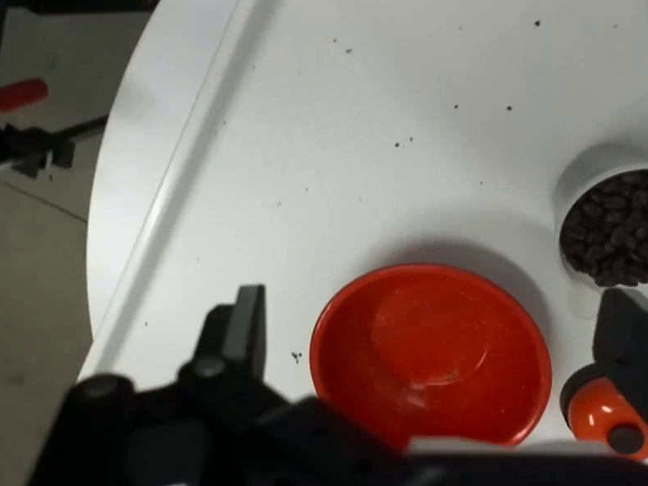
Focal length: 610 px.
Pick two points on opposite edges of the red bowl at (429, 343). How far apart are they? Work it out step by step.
True size ≈ 16.6 cm
Edge pixels: (309, 360), (548, 351)
Size in pixels = √((548 - 309)² + (360 - 351)²) = 239 px
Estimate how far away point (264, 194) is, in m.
0.46
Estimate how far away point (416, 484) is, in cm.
7.9
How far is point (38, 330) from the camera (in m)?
1.52
